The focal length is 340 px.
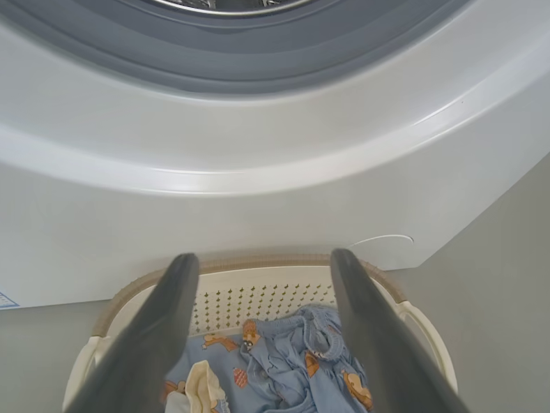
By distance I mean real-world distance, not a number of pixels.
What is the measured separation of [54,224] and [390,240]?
0.33 m

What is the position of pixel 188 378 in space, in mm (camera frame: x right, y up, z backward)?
(-82, -164, -327)

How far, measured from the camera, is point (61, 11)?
16.7 centimetres

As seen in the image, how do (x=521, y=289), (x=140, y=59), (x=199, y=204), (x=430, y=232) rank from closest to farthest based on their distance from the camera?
(x=140, y=59) < (x=199, y=204) < (x=430, y=232) < (x=521, y=289)

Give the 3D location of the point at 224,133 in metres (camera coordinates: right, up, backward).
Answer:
(-0.035, 0.049, -0.234)

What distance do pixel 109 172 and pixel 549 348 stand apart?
59.8 cm

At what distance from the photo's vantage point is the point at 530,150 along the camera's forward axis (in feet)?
0.94

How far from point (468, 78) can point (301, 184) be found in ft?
0.45

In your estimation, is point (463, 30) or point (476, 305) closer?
point (463, 30)

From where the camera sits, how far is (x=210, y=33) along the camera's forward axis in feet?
0.68

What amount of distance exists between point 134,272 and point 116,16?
0.23 metres

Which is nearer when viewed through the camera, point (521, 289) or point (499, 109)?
point (499, 109)

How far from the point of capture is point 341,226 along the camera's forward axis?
1.121ft

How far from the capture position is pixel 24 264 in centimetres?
29.2

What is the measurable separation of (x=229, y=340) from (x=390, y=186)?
24.5 centimetres

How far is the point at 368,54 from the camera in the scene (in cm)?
20.1

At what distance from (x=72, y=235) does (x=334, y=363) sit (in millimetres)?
275

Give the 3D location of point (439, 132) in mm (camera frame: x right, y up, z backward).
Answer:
(122, 54, -253)

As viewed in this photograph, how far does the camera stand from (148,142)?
0.23m

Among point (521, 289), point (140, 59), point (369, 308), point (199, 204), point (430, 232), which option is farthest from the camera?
point (521, 289)

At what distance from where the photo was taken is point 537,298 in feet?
1.68

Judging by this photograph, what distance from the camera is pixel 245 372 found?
35.2cm

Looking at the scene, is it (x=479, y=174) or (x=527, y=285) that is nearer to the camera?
(x=479, y=174)
